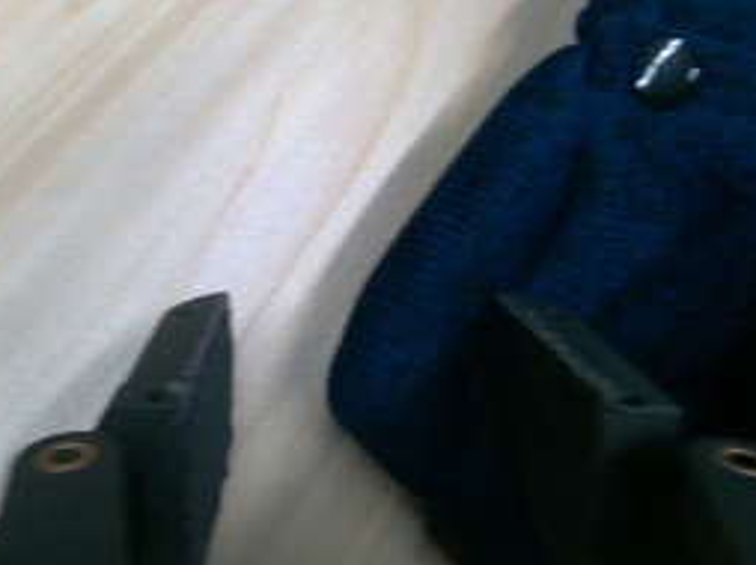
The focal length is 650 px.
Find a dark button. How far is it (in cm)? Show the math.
Pixel: (668, 75)
Endpoints: (638, 72), (700, 72)
Apparent size = 700 - 638 = 62 px
Physical size ≈ 1.1 cm
Depth = focal length * physical size / apparent size = 650 * 1.1 / 62 = 11.5 cm
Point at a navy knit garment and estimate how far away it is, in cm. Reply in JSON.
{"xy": [715, 221], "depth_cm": 10.0}
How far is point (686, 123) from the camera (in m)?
0.109
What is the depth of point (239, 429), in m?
0.110
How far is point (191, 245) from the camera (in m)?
0.121
